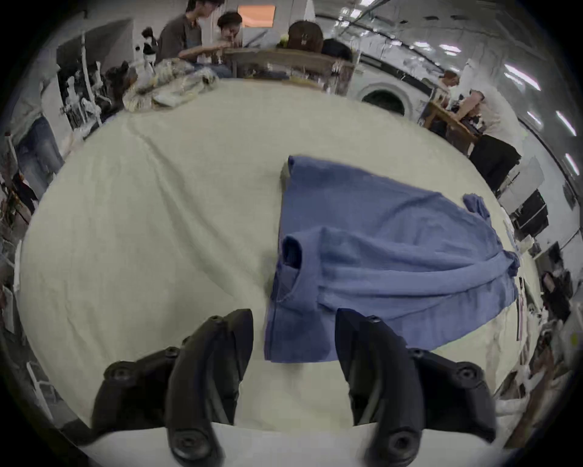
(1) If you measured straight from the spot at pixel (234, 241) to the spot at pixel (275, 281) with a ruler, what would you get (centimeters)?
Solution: About 5.6 cm.
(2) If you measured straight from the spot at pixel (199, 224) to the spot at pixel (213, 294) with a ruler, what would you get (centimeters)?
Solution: About 7.6 cm.
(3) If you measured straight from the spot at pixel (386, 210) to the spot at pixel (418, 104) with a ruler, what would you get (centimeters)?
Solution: About 129.8 cm.
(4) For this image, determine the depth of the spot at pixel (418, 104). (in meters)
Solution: Estimated at 0.769 m.
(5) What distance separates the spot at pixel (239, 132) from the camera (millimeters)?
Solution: Somewhere near 270 mm.
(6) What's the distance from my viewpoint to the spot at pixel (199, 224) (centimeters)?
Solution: The spot at pixel (199, 224) sits about 16.7 cm away.
